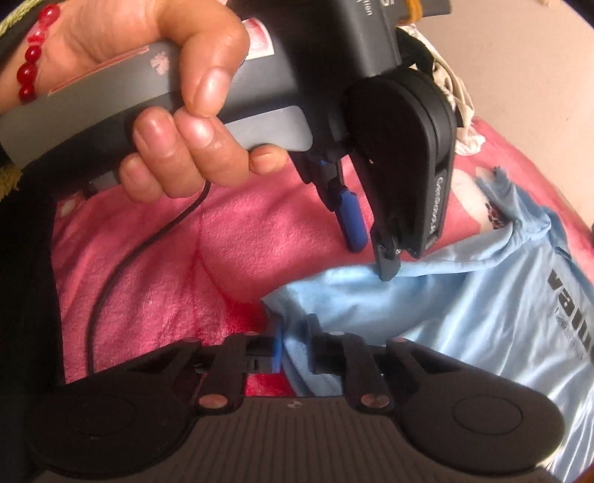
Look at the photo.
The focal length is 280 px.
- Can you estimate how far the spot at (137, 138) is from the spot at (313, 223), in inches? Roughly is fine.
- 6in
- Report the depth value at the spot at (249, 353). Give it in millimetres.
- 96mm
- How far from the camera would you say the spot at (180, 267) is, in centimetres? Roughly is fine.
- 17cm
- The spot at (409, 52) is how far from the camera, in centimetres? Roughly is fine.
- 26cm
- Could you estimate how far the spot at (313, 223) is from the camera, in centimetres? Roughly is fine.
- 21cm
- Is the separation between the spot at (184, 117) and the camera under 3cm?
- no
